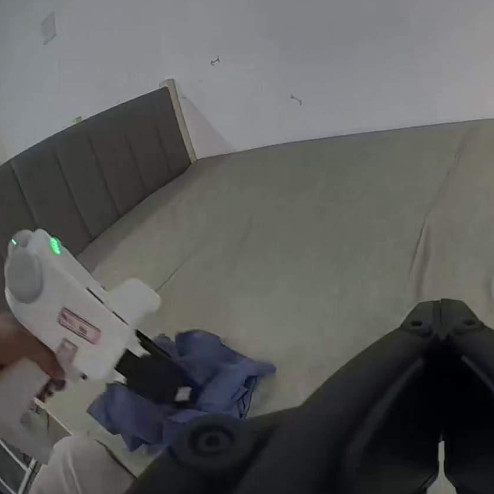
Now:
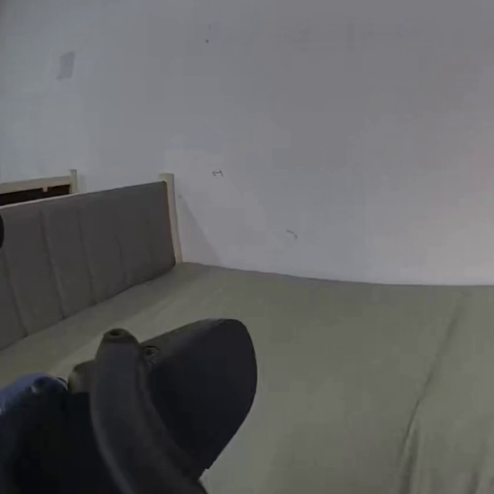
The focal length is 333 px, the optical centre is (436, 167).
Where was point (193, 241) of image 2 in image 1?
[203, 136]
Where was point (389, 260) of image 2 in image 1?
[394, 105]
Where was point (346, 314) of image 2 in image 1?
[356, 157]
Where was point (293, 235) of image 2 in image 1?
[297, 100]
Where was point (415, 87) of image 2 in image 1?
out of view
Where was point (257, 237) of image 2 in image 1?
[263, 111]
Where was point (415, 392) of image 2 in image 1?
[426, 203]
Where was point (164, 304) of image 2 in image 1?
[183, 193]
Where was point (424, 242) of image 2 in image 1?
[425, 82]
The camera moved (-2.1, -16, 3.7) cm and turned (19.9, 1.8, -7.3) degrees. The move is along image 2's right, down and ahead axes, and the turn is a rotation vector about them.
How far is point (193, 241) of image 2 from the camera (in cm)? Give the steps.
Match in image 1: (203, 136)
Lens distortion: too large to triangulate
Depth ≈ 115.9 cm
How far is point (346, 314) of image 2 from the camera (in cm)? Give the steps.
Match in image 1: (356, 157)
Lens distortion: too large to triangulate
Depth ≈ 89.5 cm
